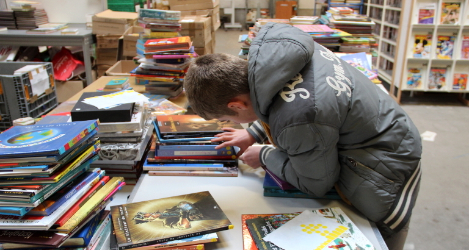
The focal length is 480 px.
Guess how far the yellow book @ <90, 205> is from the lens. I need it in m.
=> 1.37
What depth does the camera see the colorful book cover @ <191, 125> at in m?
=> 1.83
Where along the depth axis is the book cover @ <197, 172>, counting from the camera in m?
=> 1.71
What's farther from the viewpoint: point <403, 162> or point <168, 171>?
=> point <168, 171>
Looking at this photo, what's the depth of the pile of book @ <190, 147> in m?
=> 1.73
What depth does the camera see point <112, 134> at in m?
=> 1.69
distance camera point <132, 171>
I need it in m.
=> 1.73
